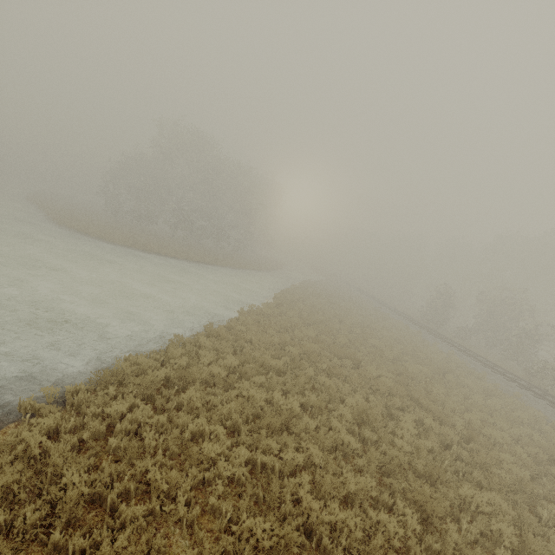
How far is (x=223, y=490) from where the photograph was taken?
17.7ft

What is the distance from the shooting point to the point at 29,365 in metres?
7.49

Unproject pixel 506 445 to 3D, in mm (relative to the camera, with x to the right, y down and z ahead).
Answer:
(8601, 6293, 10406)

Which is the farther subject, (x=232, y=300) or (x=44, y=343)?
(x=232, y=300)

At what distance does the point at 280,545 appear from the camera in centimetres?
454

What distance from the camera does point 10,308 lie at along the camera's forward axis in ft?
33.7

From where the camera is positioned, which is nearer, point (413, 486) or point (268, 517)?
point (268, 517)

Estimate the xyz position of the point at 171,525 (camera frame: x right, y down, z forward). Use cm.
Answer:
(-176, 411, 461)

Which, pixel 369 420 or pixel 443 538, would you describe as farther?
pixel 369 420

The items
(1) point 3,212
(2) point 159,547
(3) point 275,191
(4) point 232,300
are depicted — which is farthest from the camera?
(3) point 275,191

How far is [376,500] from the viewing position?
614cm

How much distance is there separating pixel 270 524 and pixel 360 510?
2.58 m

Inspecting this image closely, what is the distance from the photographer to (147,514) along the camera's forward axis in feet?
15.0

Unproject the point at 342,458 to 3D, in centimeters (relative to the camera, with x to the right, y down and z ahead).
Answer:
(169, 474, 727)

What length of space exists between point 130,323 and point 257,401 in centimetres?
717

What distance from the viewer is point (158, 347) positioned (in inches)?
406

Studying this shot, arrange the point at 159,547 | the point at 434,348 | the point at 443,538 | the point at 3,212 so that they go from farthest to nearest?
1. the point at 3,212
2. the point at 434,348
3. the point at 443,538
4. the point at 159,547

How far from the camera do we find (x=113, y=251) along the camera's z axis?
2373cm
